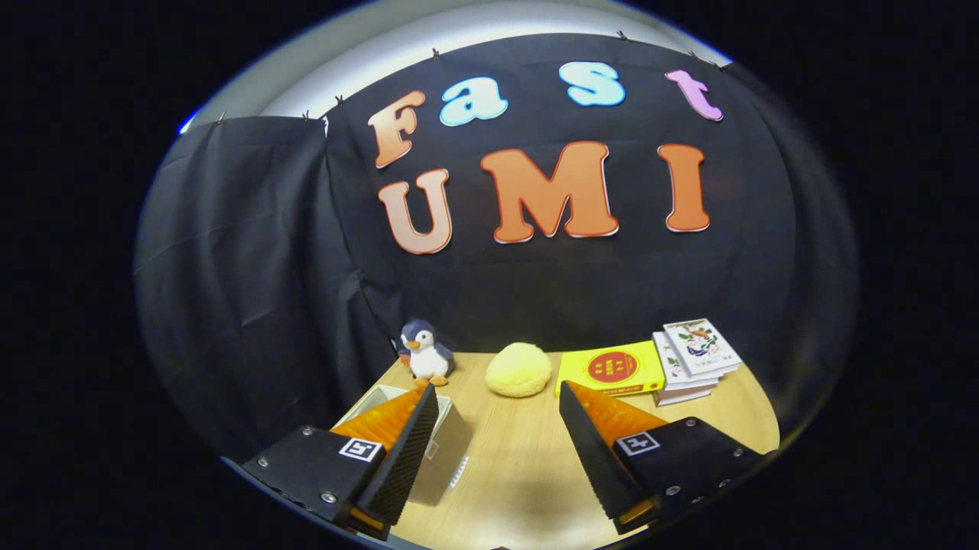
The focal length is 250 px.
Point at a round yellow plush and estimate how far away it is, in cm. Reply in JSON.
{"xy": [518, 371], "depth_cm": 55.9}
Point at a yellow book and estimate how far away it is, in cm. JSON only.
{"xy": [620, 369], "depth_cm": 53.9}
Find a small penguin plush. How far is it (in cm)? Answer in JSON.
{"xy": [430, 361], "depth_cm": 67.4}
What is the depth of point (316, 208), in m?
0.853
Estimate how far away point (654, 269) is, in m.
0.646
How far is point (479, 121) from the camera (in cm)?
61.7
